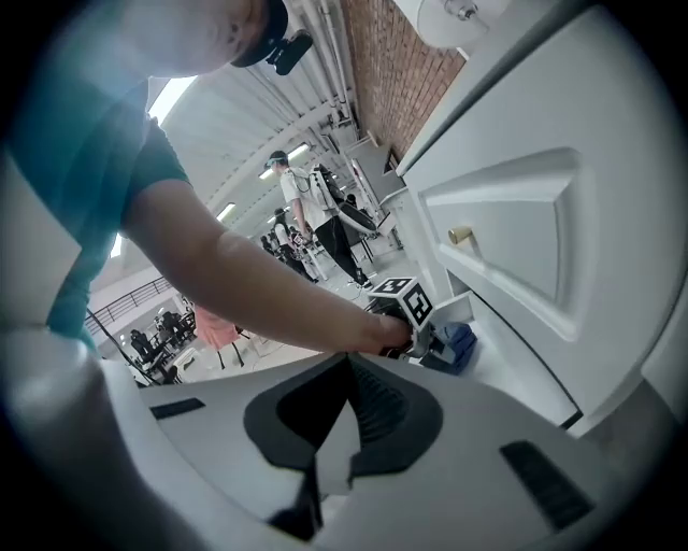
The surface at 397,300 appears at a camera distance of 8.8 inches.
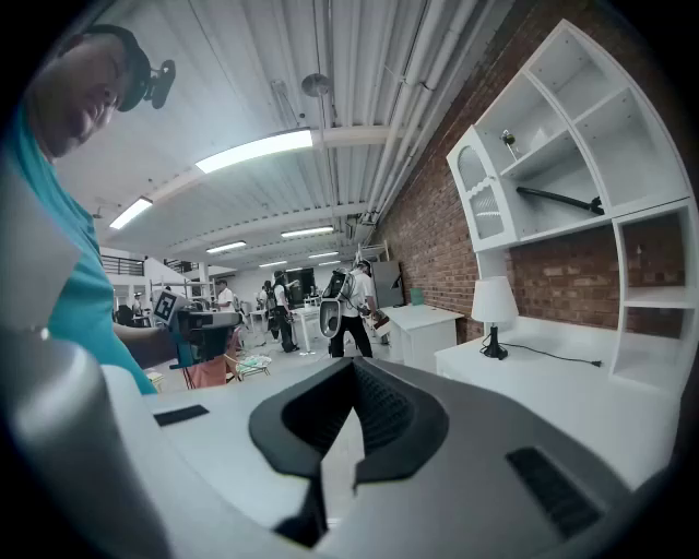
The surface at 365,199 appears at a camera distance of 129.4 inches.
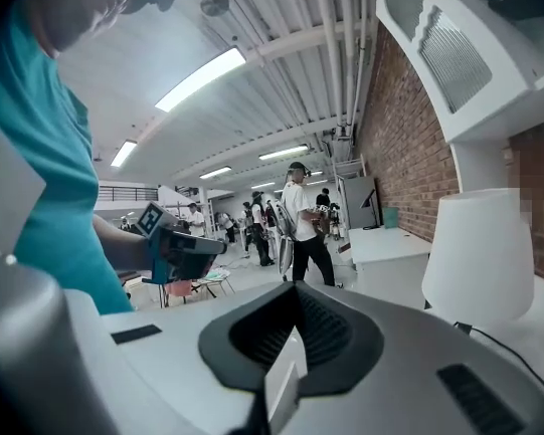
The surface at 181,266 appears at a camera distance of 11.2 inches.
